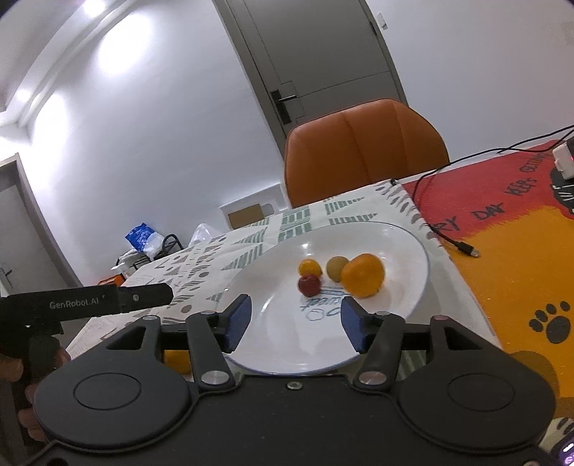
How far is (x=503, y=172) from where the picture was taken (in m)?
0.352

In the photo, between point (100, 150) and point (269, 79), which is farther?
point (100, 150)

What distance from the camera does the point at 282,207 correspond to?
1792 mm

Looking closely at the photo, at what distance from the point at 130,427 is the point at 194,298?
1.146 ft

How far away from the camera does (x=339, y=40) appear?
131.3 cm

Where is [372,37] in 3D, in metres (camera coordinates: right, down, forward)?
(0.483, -1.247, 1.280)

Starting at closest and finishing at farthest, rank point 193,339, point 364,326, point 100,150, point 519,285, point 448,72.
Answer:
point 193,339, point 364,326, point 519,285, point 448,72, point 100,150

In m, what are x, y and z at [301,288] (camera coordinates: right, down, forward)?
(0.006, 0.054, 0.273)

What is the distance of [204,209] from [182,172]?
321 mm

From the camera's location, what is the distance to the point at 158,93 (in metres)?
1.498

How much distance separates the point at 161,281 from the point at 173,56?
1.687 meters

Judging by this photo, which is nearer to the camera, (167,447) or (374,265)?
(167,447)

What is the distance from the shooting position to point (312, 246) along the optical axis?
32.1cm

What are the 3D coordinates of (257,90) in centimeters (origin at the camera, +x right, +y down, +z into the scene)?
(-23.5, -91.3, 149.2)

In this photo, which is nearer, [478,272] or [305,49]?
[478,272]

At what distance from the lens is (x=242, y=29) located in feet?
4.281

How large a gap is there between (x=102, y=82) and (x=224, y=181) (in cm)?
136.5

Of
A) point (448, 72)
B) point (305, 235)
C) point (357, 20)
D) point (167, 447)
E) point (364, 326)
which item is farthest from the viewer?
point (357, 20)

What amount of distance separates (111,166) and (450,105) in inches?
91.02

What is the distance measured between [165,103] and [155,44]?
1.609 ft

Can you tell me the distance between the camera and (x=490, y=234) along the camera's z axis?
24.9 cm

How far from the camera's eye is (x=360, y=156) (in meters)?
0.752

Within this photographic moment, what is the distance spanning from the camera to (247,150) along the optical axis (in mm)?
1667
